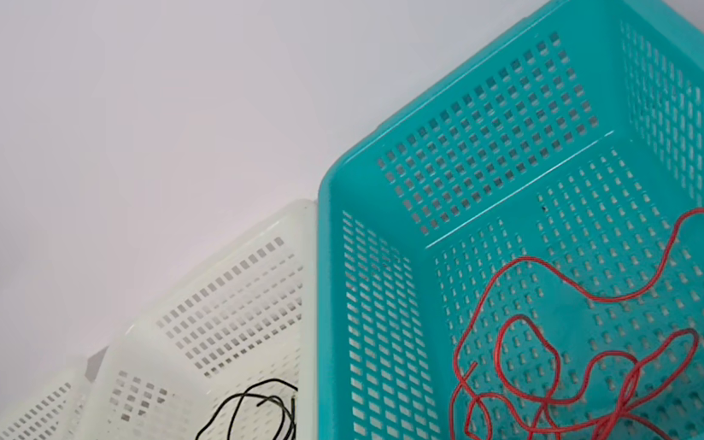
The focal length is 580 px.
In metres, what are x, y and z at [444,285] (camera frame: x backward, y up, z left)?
(-0.477, -0.053, -0.078)

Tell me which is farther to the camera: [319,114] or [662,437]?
[319,114]

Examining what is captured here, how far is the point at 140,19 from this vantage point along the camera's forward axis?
460mm

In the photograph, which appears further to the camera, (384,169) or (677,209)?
(384,169)

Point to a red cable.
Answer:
(618, 413)

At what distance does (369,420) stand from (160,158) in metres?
0.31

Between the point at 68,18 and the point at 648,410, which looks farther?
the point at 68,18

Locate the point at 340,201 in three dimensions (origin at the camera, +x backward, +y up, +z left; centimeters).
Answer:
(-48.3, 1.1, 0.9)

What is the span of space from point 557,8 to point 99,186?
40.5 cm

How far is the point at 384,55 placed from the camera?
47.7 centimetres

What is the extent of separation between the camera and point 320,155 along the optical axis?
1.714ft

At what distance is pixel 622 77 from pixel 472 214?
0.486ft

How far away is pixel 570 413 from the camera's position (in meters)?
0.33

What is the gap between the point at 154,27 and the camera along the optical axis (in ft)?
1.52

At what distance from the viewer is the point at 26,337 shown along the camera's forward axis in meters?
0.65

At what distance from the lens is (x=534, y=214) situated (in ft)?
1.53

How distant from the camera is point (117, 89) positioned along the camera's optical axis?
0.49 metres

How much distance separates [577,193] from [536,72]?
0.09 m
